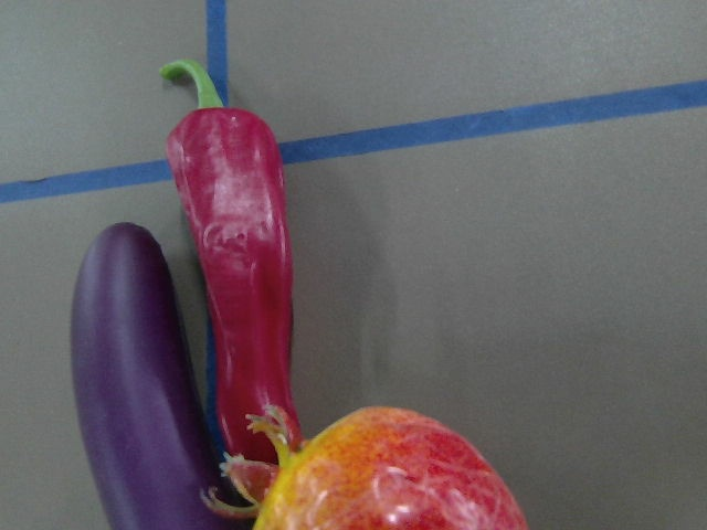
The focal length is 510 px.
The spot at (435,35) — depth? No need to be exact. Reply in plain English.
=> Somewhere near 0.21 m.
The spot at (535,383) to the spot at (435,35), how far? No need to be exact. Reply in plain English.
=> Looks like 0.14 m.
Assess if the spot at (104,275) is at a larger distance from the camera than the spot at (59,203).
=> no
